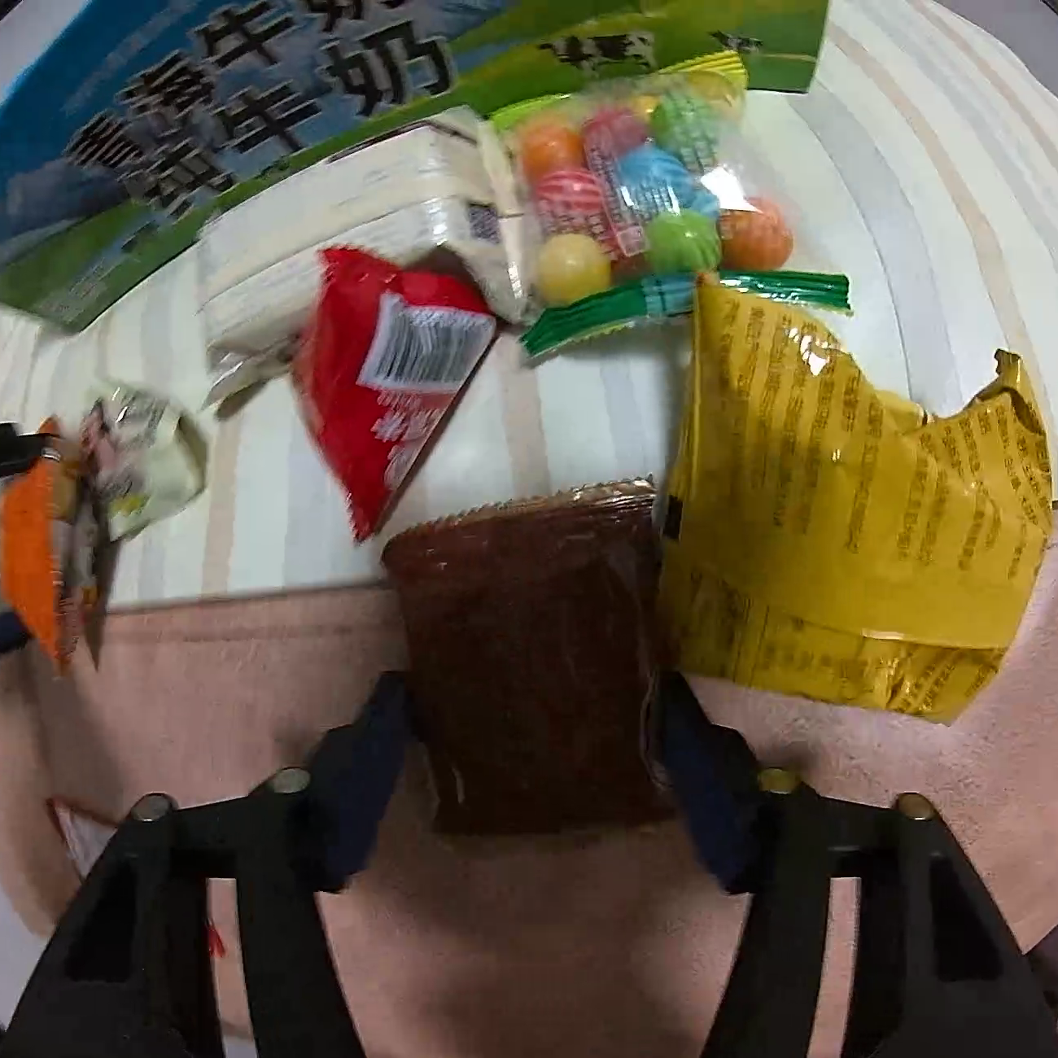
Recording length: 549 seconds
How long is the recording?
549 seconds
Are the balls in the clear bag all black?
No, they're various bright colours.
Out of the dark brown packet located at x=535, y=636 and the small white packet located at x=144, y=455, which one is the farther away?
the small white packet
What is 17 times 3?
51
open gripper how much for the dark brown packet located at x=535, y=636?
5.4 cm
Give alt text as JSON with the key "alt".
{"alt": "A gripper at a packet, with assorted snack wrappers and a printed box on a striped surface"}
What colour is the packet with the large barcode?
The packet with the large barcode is red.
